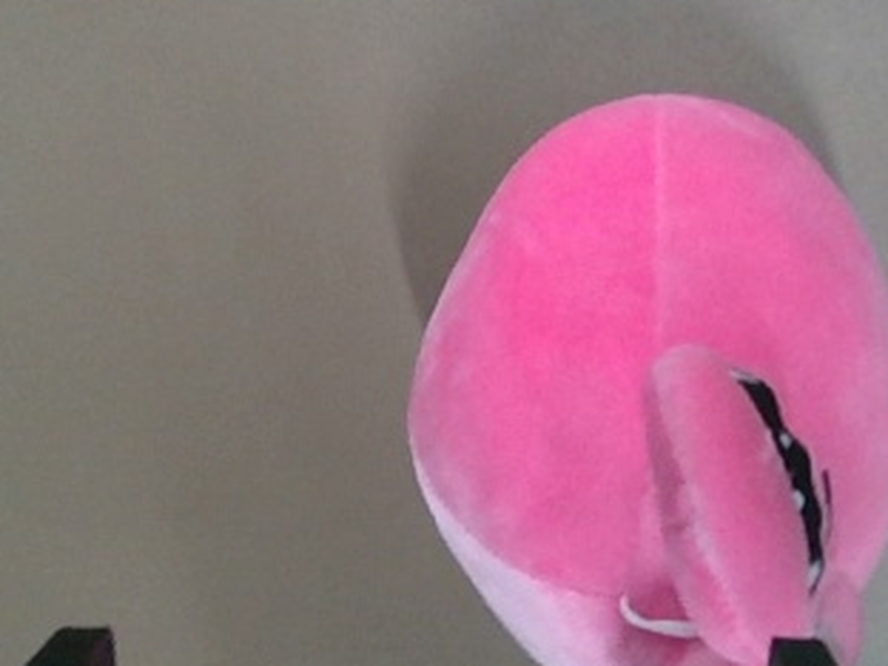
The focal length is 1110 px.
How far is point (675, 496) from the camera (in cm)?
20.9
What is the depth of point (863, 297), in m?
0.276
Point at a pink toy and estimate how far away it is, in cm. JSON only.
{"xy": [658, 405], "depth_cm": 21.6}
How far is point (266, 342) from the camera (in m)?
0.423
